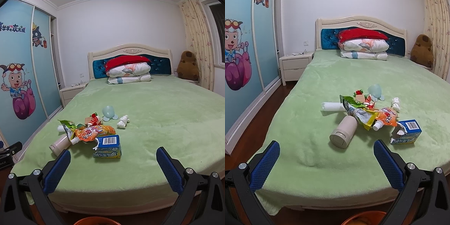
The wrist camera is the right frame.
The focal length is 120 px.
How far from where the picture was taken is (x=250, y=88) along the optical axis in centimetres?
104.7

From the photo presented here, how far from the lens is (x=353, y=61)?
1201mm

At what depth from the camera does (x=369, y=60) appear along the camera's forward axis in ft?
4.367

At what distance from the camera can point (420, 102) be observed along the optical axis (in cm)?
49.8

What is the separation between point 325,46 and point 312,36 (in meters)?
0.337

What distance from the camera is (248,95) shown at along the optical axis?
3.293ft

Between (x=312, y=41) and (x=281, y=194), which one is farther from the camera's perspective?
(x=312, y=41)

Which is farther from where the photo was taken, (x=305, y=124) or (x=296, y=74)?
(x=296, y=74)

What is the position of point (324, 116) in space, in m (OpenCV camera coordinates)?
(-0.042, 0.012, 0.383)

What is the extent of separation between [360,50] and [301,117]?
4.447 feet

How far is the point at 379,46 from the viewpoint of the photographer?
4.286 feet

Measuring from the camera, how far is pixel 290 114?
1.270ft

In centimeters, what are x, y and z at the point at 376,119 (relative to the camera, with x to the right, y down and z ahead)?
(10.0, 1.7, 28.4)

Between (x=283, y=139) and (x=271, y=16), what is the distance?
6.563 feet

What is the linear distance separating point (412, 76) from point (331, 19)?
161.3 cm

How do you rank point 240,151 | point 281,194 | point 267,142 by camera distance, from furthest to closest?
point 240,151, point 267,142, point 281,194

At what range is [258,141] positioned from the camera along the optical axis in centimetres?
86.6

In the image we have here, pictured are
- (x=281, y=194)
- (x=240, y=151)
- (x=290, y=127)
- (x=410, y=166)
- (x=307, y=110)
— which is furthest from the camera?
(x=240, y=151)

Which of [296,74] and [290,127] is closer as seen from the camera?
[290,127]

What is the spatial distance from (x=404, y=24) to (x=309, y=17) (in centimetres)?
184.2

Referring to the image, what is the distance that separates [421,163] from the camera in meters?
0.232

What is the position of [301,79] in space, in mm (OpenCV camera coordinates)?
(-226, -209, 691)

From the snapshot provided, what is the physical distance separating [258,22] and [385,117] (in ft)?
5.644
